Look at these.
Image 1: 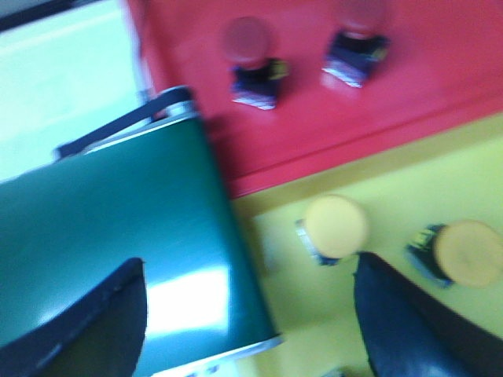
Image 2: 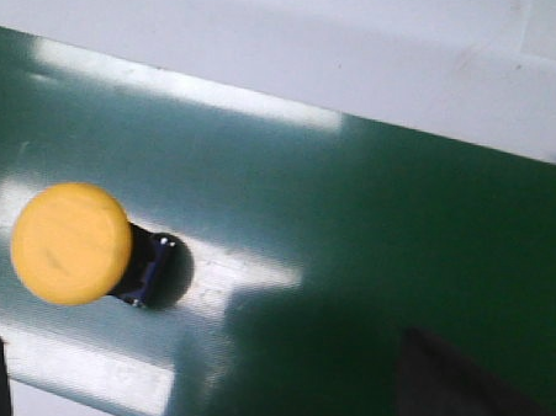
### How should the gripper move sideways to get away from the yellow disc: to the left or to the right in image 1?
Left.

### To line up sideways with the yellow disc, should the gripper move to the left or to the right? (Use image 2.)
Left.

